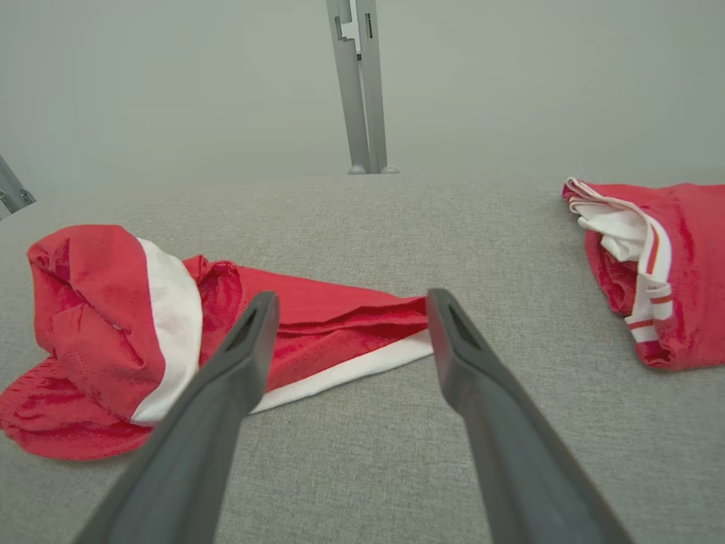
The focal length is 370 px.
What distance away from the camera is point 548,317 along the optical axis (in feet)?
0.831

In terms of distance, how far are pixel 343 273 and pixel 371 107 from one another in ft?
1.611

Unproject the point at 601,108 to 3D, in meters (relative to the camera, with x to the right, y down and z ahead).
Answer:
(0.388, -0.266, 0.616)

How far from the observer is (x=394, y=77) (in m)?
0.644

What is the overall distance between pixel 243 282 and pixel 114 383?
112 mm

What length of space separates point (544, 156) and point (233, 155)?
24.81 inches

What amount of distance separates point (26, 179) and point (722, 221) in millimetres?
1424

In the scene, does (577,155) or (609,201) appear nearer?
(609,201)

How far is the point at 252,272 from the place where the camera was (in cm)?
29.7

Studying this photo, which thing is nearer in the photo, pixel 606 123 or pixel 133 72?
pixel 606 123

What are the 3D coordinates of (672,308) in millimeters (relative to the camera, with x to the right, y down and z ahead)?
(167, 20, 206)

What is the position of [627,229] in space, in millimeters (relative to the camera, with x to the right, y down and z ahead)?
(177, -28, 256)

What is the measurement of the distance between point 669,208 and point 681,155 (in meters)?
0.515

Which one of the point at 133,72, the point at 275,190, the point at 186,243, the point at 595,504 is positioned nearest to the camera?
the point at 595,504

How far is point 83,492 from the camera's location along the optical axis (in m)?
0.203

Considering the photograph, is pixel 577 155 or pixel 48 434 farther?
pixel 577 155

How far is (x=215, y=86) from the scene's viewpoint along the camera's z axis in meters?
0.718

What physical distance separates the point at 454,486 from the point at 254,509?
0.103 m

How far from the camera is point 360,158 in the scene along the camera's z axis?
765 mm

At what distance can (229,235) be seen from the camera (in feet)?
1.210

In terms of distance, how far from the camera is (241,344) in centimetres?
8.5

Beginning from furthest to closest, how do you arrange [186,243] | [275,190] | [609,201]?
1. [275,190]
2. [186,243]
3. [609,201]

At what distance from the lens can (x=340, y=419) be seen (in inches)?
8.49
